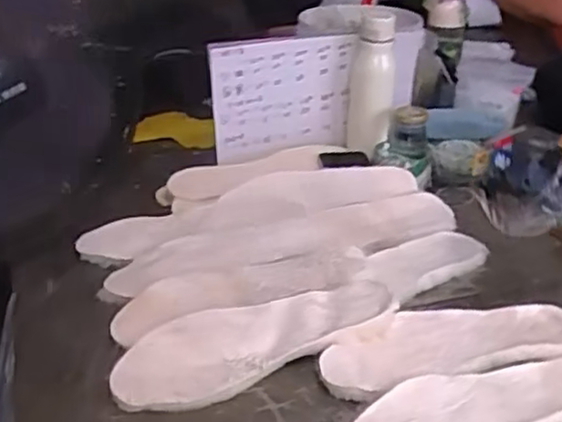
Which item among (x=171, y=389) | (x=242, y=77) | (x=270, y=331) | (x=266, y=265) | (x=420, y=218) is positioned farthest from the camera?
(x=242, y=77)

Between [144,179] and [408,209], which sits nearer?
[408,209]

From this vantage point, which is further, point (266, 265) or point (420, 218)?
point (420, 218)

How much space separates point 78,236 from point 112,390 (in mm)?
269

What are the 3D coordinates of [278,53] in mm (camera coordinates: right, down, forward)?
(-3, -221, 961)

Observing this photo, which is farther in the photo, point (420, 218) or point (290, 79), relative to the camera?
point (290, 79)

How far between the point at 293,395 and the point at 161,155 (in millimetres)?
594

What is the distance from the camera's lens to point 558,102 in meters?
1.27

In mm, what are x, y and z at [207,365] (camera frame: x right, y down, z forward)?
(-68, 144, 640)

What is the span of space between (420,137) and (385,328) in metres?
0.39

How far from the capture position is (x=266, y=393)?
0.63 metres

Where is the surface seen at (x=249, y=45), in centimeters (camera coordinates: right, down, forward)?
(-4.4, -22.9, 94.6)

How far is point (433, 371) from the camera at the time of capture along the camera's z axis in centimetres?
63.1

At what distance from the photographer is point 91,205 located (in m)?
0.91

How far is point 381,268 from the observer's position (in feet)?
2.60

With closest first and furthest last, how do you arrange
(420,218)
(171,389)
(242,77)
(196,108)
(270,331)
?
(171,389) → (270,331) → (420,218) → (242,77) → (196,108)

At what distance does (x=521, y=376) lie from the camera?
2.054 ft

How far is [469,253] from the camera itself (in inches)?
32.04

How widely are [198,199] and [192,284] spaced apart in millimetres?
200

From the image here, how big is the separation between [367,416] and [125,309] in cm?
27.7

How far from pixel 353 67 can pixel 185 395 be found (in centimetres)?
57.2

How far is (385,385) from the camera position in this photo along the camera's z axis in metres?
0.61

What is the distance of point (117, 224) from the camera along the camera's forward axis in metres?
0.86
